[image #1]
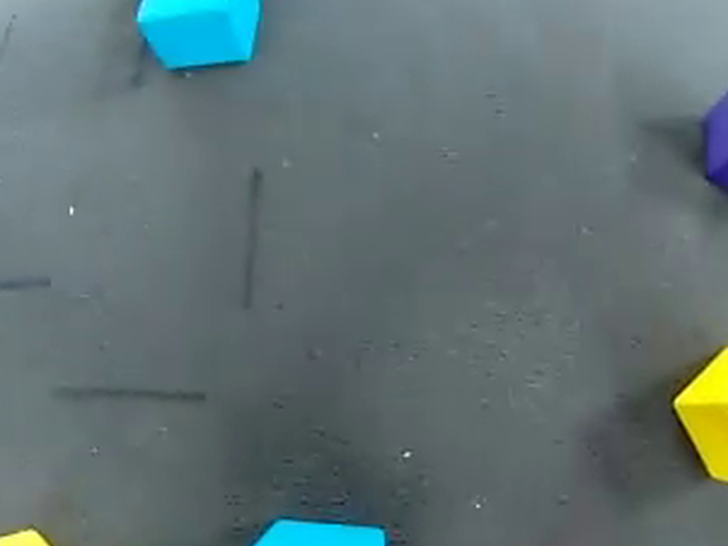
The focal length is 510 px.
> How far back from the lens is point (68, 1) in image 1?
around 7 inches
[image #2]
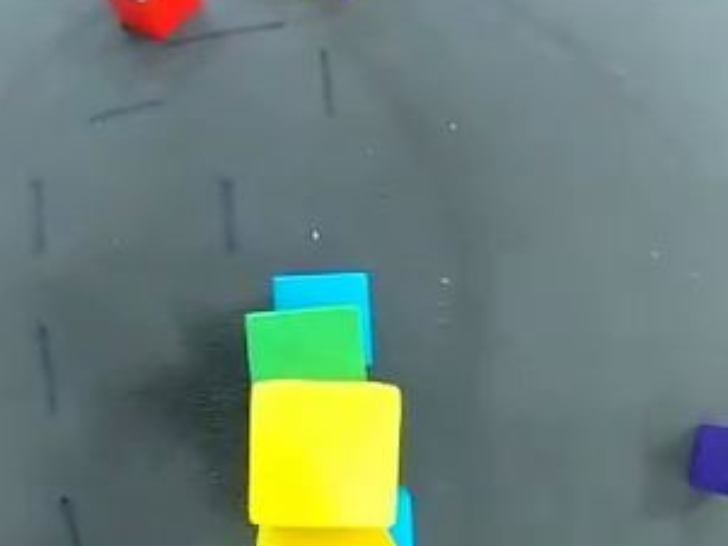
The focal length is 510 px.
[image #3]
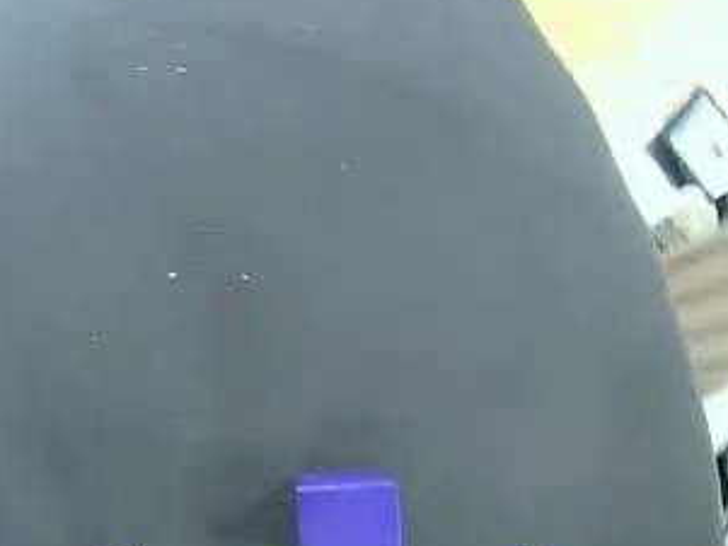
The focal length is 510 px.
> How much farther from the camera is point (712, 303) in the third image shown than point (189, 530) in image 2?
11 inches
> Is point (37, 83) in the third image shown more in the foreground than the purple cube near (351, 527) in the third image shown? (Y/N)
N
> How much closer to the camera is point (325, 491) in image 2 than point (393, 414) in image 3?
3 inches
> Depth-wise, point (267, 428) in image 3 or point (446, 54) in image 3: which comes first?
point (267, 428) in image 3
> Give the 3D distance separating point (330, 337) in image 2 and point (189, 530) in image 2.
around 4 inches
